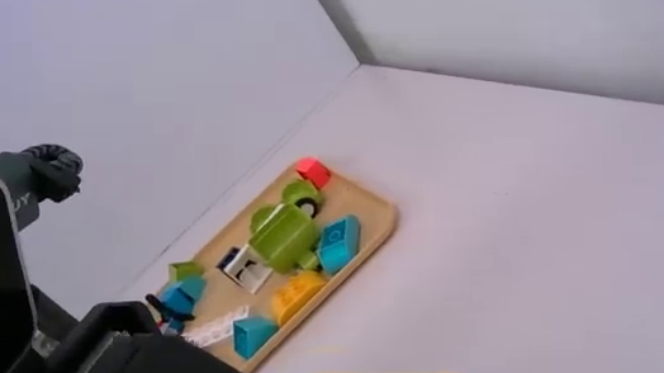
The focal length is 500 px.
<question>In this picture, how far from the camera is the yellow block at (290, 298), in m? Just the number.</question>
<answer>0.47</answer>
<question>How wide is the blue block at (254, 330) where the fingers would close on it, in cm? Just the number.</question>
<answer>4</answer>
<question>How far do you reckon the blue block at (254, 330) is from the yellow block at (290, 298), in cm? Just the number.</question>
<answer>4</answer>
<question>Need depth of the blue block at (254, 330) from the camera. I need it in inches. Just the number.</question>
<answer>18</answer>
